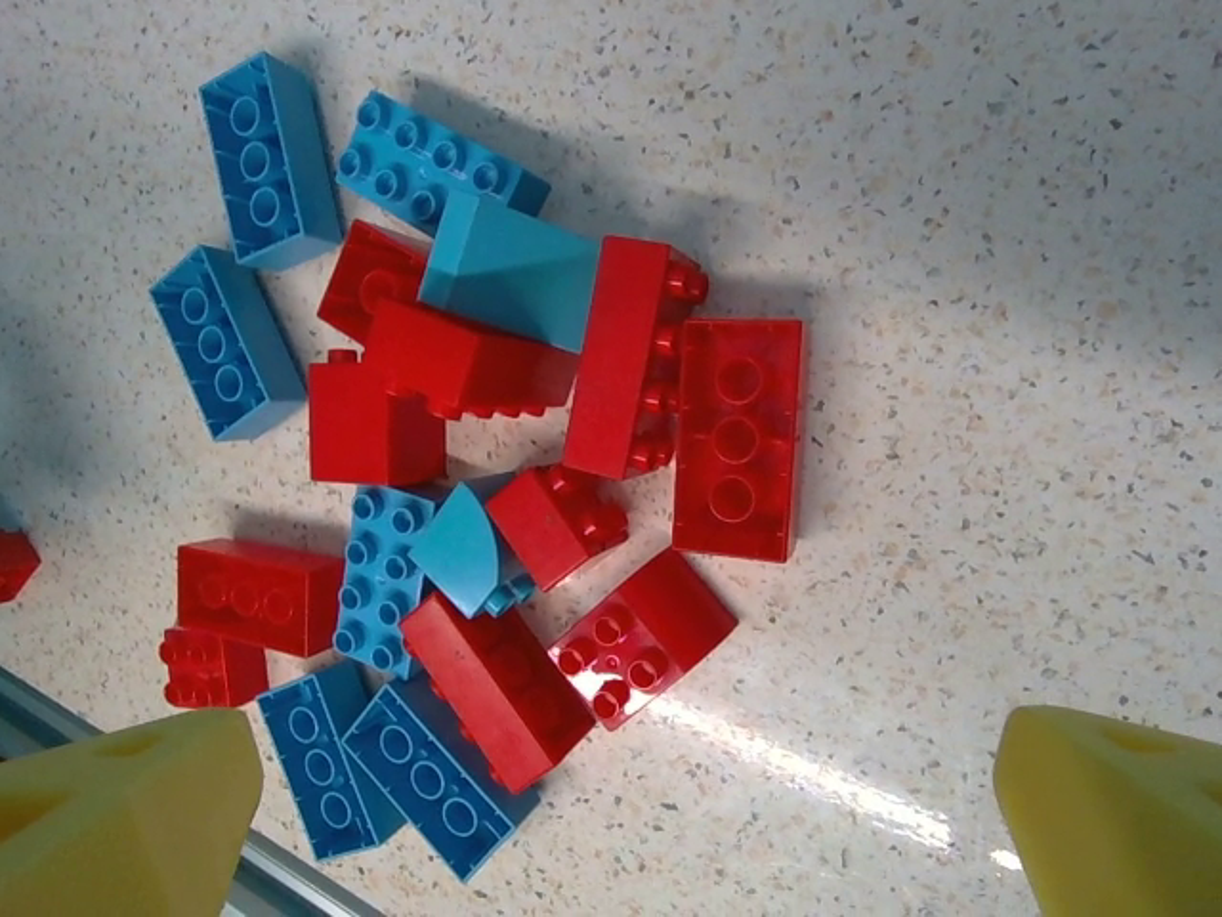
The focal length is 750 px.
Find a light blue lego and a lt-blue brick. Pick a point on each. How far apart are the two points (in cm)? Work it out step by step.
Light blue lego: at (260, 113), depth ~ 25.1 cm
Lt-blue brick: at (405, 161), depth ~ 23.4 cm
Difference in the image plane ~ 5.9 cm
Depth difference = 25.1 - 23.4 = 1.7 cm
Total distance = sqrt(difference in the image plane**2 + depth difference**2) = sqrt(5.9**2 + 1.7**2) = 6.1 cm
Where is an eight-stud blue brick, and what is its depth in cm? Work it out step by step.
Pixel: (350, 816)
Edges: (304, 676), (368, 846)
Size in pixels = sqrt((368 - 304)**2 + (846 - 676)**2) = 182 px
True size ~ 6.3 cm
Distance from the camera = focal length * true size / size in pixels = 750 * 6.3 / 182 = 26.0 cm
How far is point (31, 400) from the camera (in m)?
0.338
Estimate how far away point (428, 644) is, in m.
0.230
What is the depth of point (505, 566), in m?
0.223
